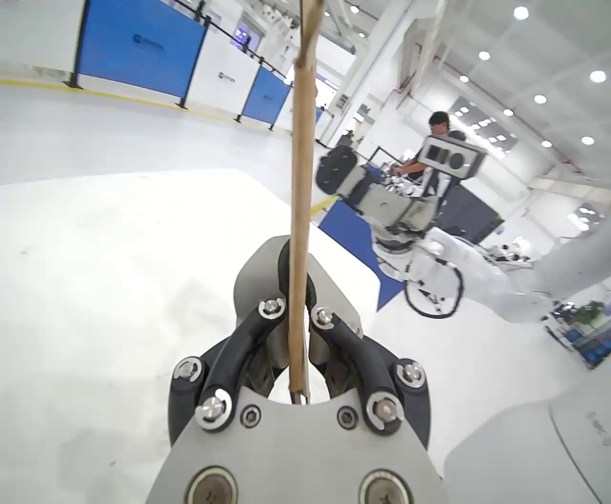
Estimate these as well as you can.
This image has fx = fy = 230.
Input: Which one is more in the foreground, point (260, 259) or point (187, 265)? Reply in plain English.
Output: Point (260, 259) is closer to the camera.
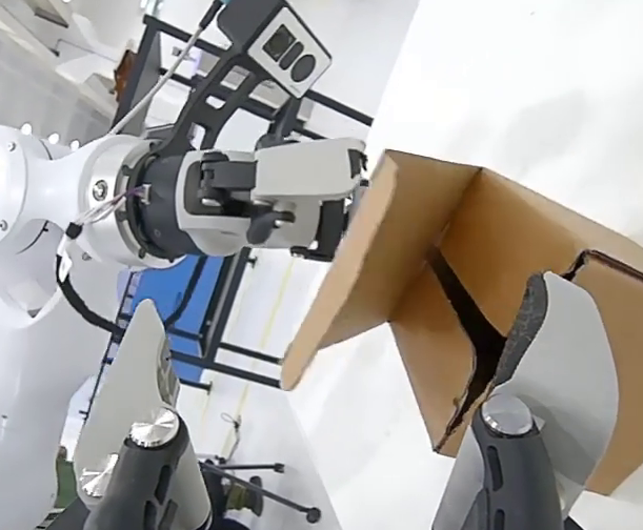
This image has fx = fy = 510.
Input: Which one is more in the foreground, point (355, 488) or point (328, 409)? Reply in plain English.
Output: Point (355, 488) is closer to the camera.
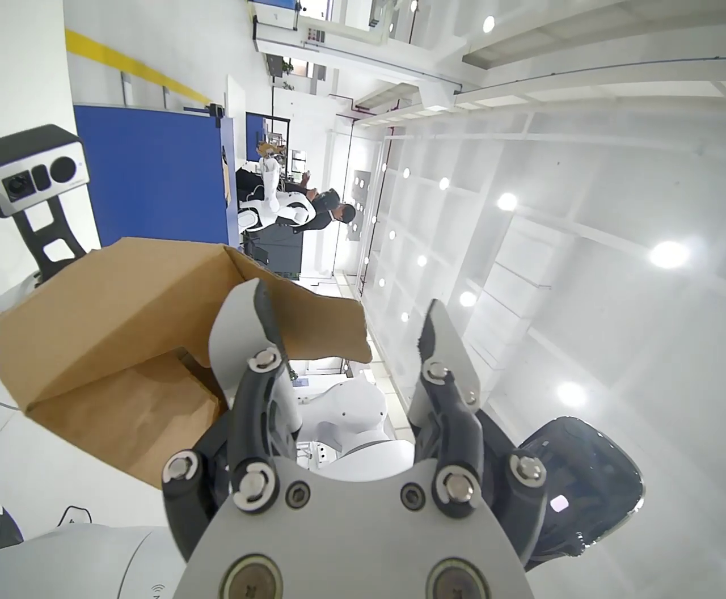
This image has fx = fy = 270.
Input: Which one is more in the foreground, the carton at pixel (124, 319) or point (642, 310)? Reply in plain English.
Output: The carton at pixel (124, 319) is closer to the camera.
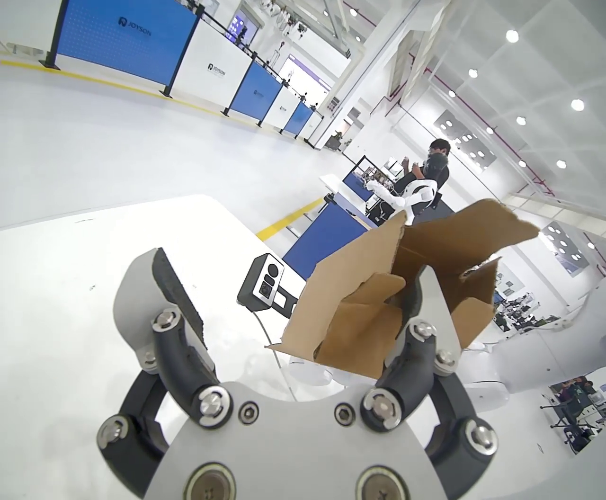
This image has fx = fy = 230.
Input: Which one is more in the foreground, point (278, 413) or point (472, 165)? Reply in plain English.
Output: Point (278, 413) is closer to the camera.
